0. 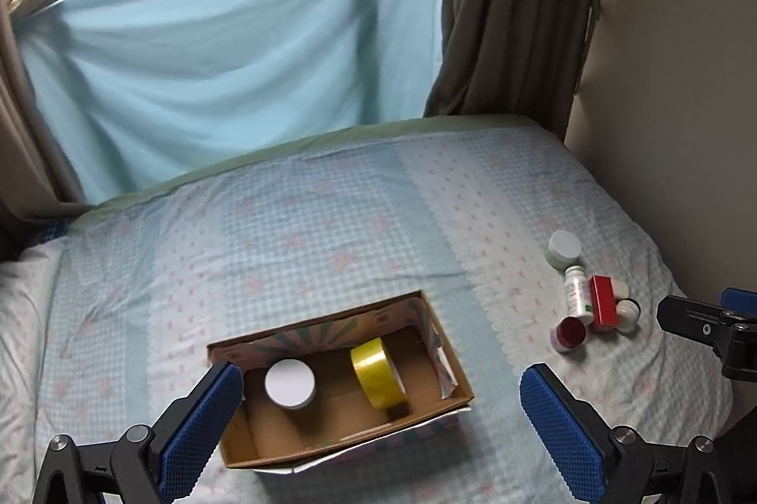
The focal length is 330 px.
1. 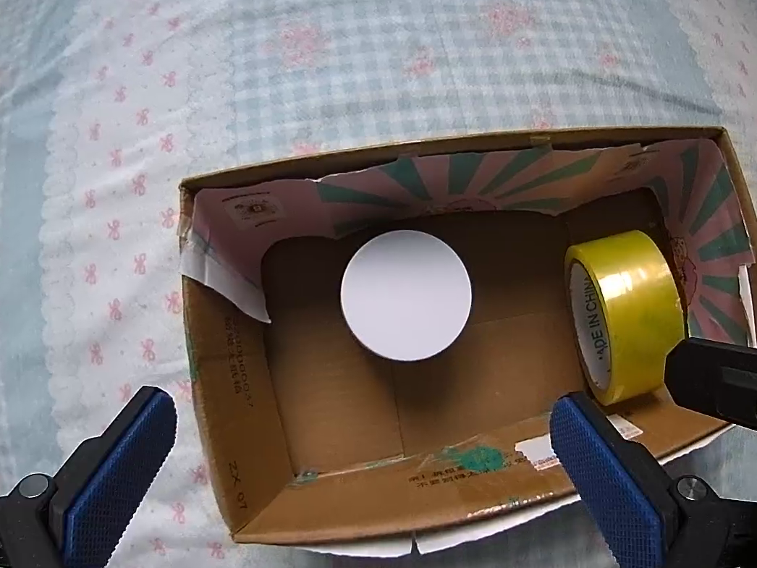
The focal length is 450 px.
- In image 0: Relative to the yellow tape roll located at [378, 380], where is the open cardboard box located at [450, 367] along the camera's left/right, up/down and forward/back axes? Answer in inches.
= right: 3.6; up: 0.5; forward: 0.5
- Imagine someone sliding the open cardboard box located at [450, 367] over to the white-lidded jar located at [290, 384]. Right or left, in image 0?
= left
